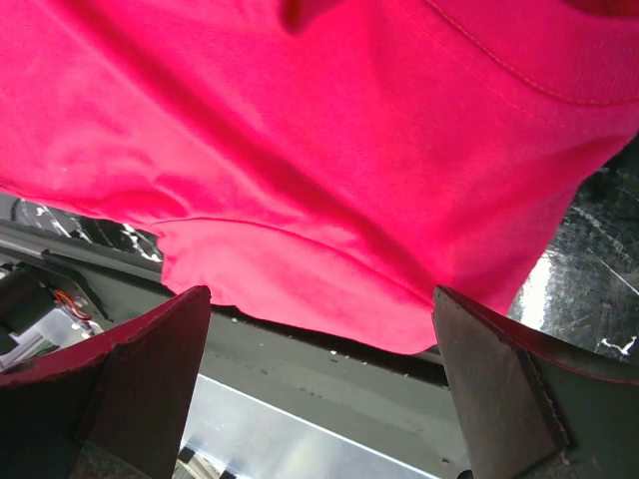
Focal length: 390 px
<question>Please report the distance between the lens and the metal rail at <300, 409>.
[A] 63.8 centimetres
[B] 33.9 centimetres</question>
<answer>B</answer>
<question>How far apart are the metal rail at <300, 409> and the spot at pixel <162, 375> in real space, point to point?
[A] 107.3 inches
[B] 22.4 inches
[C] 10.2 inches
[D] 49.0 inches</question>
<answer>C</answer>
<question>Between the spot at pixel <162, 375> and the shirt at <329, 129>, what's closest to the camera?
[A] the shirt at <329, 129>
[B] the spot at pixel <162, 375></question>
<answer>B</answer>
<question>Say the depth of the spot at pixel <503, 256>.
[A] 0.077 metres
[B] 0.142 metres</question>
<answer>B</answer>
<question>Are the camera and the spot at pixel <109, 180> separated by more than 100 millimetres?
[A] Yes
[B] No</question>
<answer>A</answer>
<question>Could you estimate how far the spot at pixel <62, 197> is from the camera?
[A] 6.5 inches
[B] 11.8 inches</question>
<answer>B</answer>
